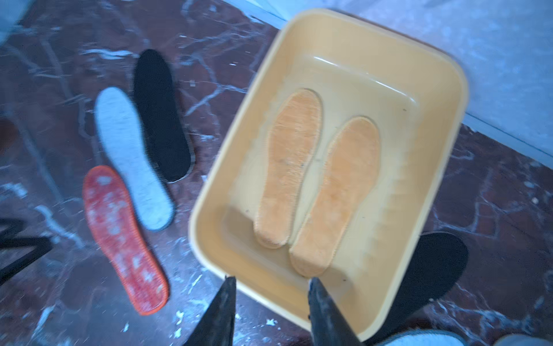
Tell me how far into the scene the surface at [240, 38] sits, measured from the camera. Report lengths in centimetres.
35.0 cm
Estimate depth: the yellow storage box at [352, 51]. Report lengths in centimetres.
28.8 cm
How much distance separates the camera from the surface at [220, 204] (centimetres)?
28.8 cm
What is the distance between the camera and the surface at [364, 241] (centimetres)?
28.2 cm
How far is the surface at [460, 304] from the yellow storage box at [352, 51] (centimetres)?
37.1 cm
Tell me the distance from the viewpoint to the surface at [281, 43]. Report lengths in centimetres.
26.4 cm
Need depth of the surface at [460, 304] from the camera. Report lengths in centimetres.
27.4 cm
